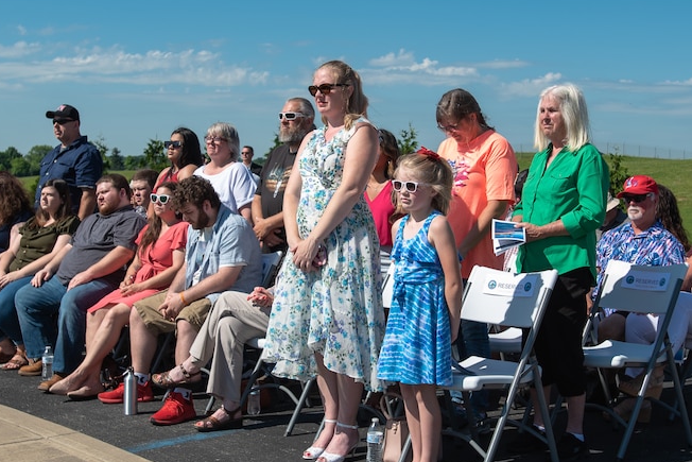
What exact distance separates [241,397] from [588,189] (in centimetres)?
251

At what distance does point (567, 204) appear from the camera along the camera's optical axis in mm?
5482

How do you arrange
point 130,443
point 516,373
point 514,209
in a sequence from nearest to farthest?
point 516,373 → point 130,443 → point 514,209

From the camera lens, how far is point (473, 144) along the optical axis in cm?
626

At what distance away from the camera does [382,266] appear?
21.3ft

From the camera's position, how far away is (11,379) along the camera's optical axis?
7773 mm

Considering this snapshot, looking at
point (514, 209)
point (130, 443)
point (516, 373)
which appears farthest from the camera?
point (514, 209)

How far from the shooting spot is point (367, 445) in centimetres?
546

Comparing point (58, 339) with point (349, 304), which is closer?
point (349, 304)

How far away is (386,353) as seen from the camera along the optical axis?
4879 mm

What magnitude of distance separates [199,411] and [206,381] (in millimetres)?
830

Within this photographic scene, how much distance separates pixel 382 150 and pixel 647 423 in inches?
95.6

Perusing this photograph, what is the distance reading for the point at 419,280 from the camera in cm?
489

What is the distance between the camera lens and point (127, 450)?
5.59 m

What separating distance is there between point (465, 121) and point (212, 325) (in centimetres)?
204

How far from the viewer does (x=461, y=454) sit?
5.51 meters

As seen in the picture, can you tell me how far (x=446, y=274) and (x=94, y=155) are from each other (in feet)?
16.3

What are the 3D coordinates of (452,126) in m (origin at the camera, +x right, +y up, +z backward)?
(0.68, 0.66, -6.22)

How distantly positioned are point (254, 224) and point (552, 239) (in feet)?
9.30

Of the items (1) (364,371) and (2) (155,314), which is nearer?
(1) (364,371)

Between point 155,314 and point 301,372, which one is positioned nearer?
point 301,372

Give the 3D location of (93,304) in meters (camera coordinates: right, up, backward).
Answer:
(-1.91, -0.56, -7.51)

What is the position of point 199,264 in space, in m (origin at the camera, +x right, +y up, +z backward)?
(-1.00, -0.23, -6.75)
